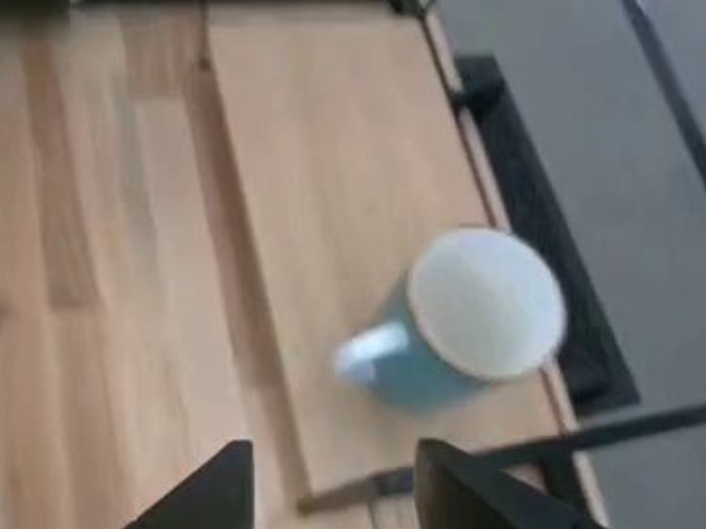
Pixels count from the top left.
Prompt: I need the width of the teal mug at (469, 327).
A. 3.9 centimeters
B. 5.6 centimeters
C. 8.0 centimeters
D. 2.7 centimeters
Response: C

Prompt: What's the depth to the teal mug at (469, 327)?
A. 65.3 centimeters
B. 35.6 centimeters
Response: B

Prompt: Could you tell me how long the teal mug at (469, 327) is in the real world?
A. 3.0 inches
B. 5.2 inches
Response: B

